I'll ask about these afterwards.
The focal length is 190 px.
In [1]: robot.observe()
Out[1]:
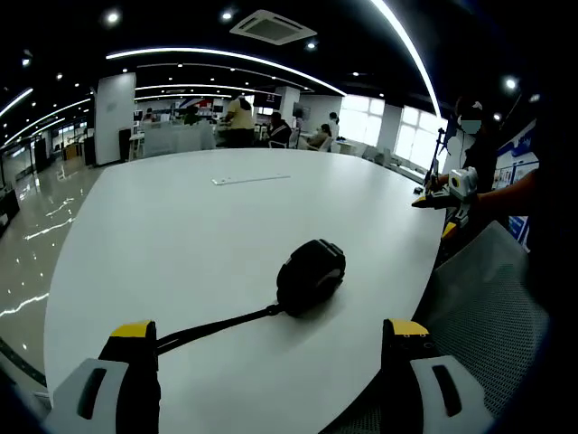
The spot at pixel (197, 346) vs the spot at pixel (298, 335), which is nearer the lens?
the spot at pixel (197, 346)
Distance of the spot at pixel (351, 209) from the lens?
roughly 54.3 centimetres
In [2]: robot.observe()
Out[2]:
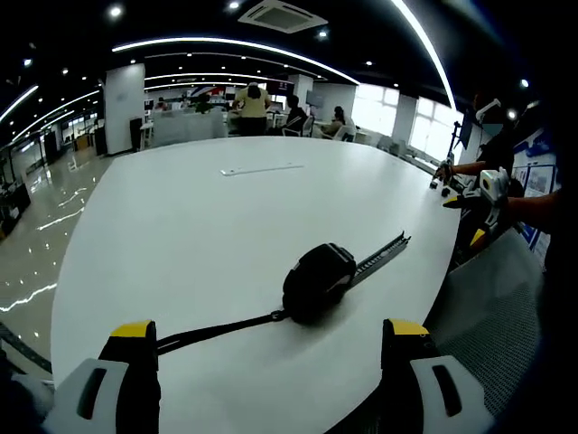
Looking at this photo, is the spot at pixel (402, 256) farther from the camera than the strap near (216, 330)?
yes
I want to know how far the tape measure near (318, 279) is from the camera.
roughly 18.0 centimetres
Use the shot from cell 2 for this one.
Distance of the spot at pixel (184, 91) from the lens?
roughly 507.4 centimetres
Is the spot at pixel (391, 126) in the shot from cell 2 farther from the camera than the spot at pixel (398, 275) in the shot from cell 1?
yes
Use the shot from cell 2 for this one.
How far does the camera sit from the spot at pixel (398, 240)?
roughly 35.5 centimetres
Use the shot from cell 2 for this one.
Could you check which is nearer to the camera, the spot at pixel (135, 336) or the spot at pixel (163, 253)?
the spot at pixel (135, 336)
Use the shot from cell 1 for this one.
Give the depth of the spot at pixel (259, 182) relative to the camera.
roughly 61.1 centimetres
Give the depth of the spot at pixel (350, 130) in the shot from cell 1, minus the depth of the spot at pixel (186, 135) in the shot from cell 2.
478.6 centimetres
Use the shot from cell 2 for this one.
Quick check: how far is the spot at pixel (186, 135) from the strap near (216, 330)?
roughly 111.6 centimetres
